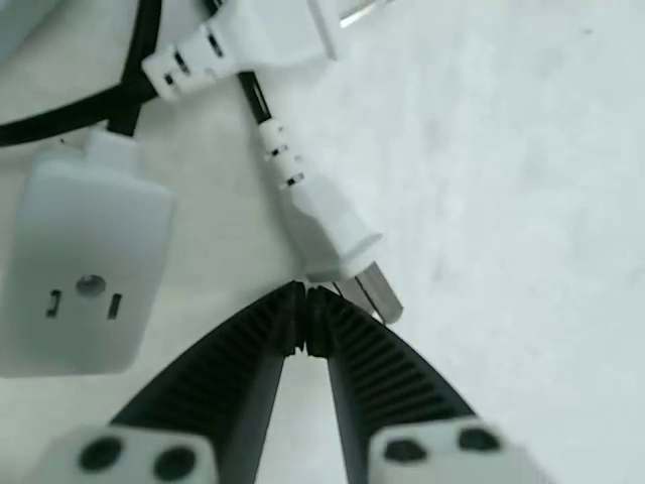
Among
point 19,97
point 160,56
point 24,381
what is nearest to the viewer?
point 160,56

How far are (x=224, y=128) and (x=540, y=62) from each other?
77 millimetres

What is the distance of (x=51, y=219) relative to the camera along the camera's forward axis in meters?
0.092

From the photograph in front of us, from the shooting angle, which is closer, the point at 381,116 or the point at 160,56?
the point at 160,56

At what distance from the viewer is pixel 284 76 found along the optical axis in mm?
107

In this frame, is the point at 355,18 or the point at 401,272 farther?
the point at 401,272

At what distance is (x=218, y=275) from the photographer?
0.410ft

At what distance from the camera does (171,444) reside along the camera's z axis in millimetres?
73

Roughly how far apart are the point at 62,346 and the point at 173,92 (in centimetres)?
6.2

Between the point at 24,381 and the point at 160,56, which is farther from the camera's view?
the point at 24,381

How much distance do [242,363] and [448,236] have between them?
63mm

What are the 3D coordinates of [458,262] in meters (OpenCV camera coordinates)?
(0.034, 0.006, 0.125)

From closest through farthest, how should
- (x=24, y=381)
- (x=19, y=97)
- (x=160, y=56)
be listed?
(x=160, y=56), (x=19, y=97), (x=24, y=381)

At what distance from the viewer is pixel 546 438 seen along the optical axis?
0.147m

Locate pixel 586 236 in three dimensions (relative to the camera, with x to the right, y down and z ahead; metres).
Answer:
(0.068, -0.002, 0.124)

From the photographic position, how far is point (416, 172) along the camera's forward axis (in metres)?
0.116

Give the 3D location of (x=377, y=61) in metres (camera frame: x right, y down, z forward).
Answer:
(0.010, -0.042, 0.107)

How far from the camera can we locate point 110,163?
0.310 feet

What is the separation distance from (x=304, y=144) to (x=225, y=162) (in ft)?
0.067

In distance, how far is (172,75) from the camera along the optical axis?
88 mm

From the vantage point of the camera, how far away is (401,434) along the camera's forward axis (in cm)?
7.8

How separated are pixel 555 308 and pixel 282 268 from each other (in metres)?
0.079

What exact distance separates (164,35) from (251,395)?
8.0 centimetres
